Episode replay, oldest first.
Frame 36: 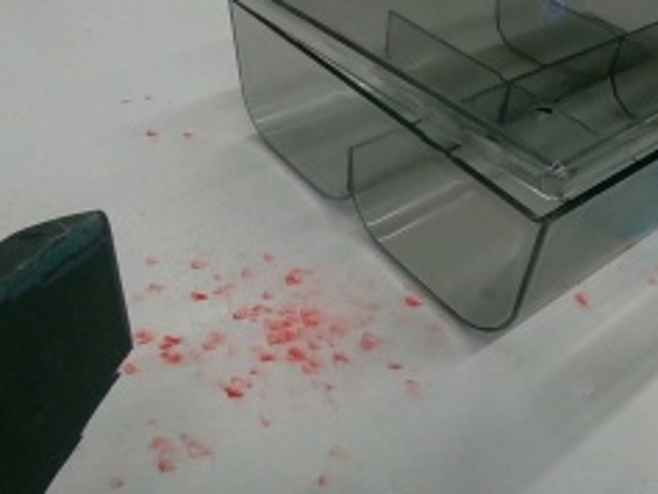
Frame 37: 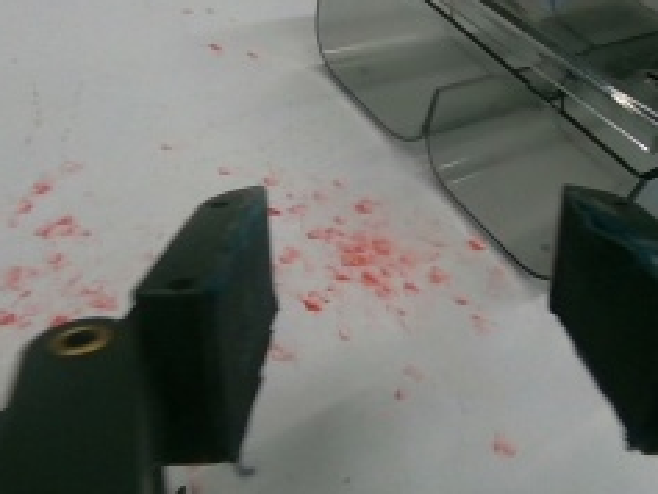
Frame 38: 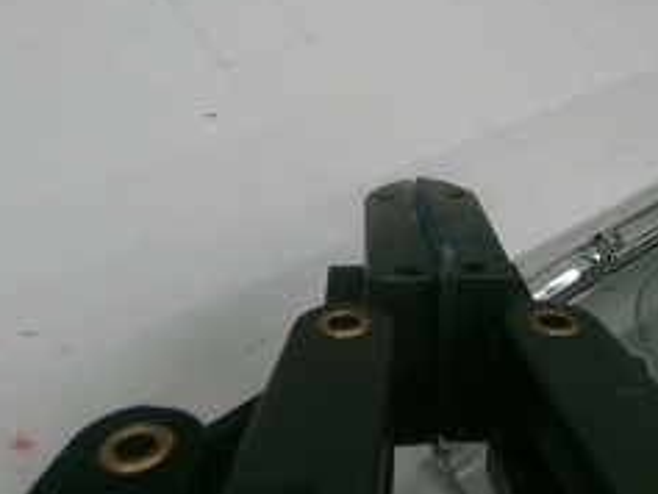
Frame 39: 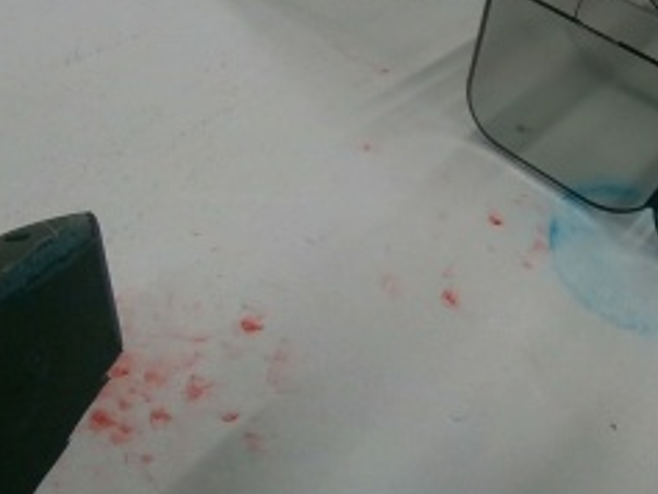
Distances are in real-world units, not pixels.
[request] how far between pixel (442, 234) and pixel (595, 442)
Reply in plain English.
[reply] About 6.1 centimetres.
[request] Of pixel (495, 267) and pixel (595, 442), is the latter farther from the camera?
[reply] no
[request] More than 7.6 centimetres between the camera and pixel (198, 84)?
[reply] yes
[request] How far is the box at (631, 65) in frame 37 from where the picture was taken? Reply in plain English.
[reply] Roughly 22.4 centimetres.
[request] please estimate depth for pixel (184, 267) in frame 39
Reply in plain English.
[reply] The camera is 14.1 centimetres from pixel (184, 267) in frame 39.
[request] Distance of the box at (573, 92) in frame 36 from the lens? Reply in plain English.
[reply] Looks like 22.0 centimetres.
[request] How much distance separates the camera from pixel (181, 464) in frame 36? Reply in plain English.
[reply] Somewhere near 12.6 centimetres.
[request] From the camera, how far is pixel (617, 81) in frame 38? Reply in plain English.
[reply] Approximately 19.9 centimetres.
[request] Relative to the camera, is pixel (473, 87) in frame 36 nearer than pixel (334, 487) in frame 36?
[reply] no
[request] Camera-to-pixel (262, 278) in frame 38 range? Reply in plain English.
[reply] I'd estimate 14.6 centimetres.
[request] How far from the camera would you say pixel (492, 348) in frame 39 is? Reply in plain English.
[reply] Estimated at 13.1 centimetres.
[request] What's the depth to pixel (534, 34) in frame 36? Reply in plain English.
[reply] Estimated at 25.2 centimetres.
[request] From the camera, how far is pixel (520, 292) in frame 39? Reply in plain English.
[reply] Estimated at 14.1 centimetres.
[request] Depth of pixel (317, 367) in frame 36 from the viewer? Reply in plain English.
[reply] Pixel (317, 367) in frame 36 sits about 14.3 centimetres away.
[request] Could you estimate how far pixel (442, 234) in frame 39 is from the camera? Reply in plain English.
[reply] It's 15.2 centimetres away.
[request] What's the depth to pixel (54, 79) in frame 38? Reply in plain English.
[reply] Pixel (54, 79) in frame 38 sits about 17.4 centimetres away.
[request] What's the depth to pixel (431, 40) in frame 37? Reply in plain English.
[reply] It's about 16.0 centimetres away.
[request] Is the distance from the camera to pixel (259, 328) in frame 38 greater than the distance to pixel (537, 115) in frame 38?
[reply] no
